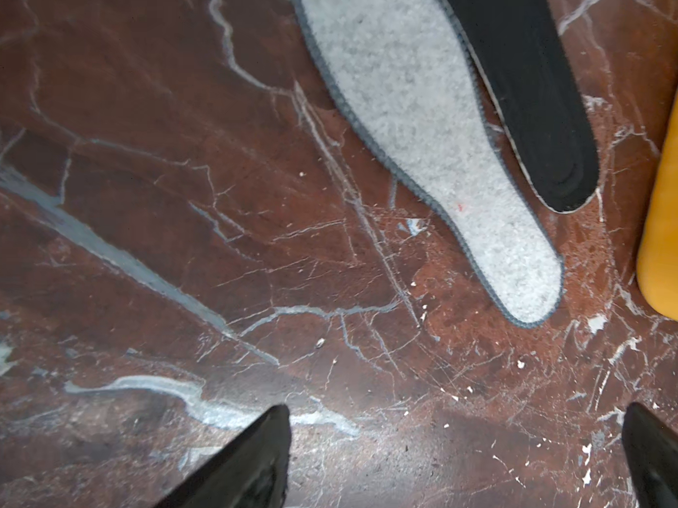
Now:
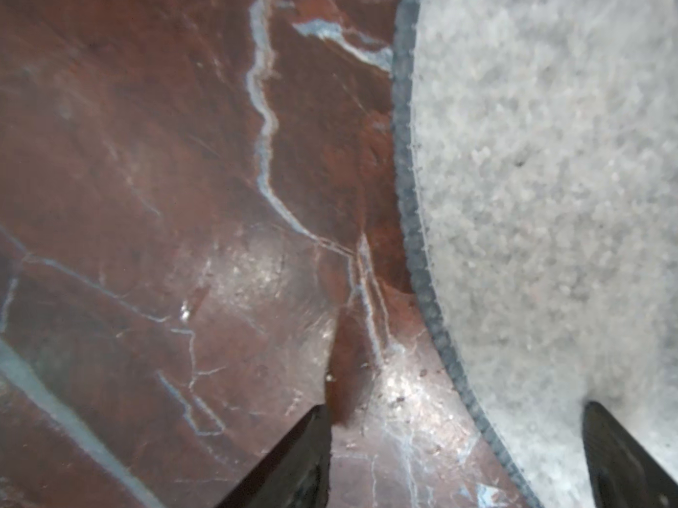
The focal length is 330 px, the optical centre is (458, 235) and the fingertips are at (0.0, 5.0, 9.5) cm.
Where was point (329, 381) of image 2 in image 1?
[302, 176]
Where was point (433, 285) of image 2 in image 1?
[342, 92]
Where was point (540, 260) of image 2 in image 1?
[386, 66]
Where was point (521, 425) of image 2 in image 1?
[412, 159]
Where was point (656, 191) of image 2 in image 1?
[421, 27]
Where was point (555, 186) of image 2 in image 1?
[379, 30]
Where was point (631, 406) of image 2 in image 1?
[456, 134]
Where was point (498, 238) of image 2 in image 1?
[363, 59]
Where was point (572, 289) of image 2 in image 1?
[406, 77]
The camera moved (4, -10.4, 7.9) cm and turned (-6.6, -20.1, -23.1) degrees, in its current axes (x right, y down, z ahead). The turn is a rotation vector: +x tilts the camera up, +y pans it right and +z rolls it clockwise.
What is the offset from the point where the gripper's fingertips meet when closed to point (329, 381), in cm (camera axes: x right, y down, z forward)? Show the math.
In image 1: (302, 176)
Lens distortion: small
Without the rotation = (302, 176) rotated by (6.6, 20.1, 23.1) degrees = (463, 111)
Shift in y = 111 - 381 = -270 px
Pixels from centre = 111 - 235 = -124 px
Depth = (focal length · move down - pixels from centre · move ahead) / shift = (330 · (-10.4) - (-124) · 7.9) / (-270) = (-3432 - (-979.6)) / (-270) = -2452.4 / (-270) = 9.1 cm
Right of the camera ≈ -3.6 cm
Down from the camera ≈ 3.8 cm
From the fingertips = (right, down, depth) - fingertips = (-3.6, 3.8, 9.1) - (0.0, 5.0, 9.5) = (-3.6, -1.2, -0.4) cm
Would the fingertips close on that exact spot? maybe
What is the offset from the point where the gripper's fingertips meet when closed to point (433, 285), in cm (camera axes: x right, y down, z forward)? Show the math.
In image 1: (342, 92)
Lens distortion: small, but non-square pixels can throw off triangulation
Depth ≈ 8.3 cm
Right of the camera = (x - centre x) · depth / focal length = (433 - 458) · 8.3 / 330 = -0.6 cm
Down from the camera = (y - centre y) · depth / focal length = (285 - 235) · 8.3 / 330 = 1.3 cm
From the fingertips = (right, down, depth) - fingertips = (-0.6, 1.3, 8.3) - (0.0, 5.0, 9.5) = (-0.6, -3.7, -1.2) cm
Would the fingertips close on that exact spot? no
